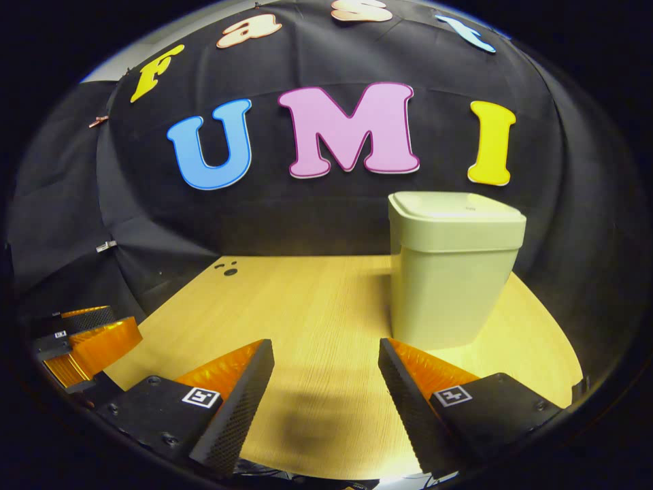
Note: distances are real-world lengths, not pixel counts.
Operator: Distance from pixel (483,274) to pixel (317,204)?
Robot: Approximately 50.0 centimeters
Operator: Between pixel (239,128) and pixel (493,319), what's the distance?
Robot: Approximately 86.2 centimeters
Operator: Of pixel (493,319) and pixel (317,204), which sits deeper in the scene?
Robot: Pixel (317,204)
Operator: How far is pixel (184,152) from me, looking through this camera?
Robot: Approximately 54.5 centimeters
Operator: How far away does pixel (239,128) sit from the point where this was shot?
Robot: Approximately 50.9 centimeters
